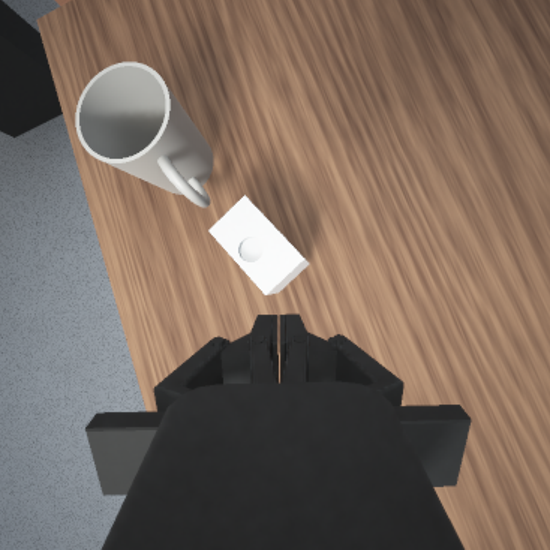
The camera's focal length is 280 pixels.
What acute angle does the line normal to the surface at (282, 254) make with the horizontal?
90 deg
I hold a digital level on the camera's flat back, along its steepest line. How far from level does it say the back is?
11 deg
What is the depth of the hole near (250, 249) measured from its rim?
7 mm
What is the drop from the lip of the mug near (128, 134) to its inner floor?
94 mm
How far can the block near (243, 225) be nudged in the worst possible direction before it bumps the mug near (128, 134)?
25 mm
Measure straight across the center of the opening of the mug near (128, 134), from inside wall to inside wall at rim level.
76 mm
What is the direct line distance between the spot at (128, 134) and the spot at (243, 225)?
157 mm
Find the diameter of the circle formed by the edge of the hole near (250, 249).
22 mm
